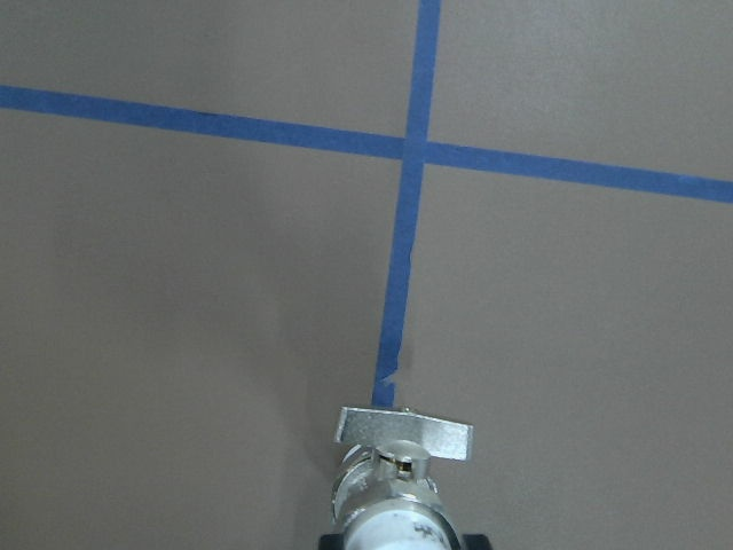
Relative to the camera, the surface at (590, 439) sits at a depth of 10in.
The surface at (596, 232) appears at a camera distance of 10in.
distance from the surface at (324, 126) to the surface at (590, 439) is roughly 7in
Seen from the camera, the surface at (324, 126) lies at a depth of 10in.
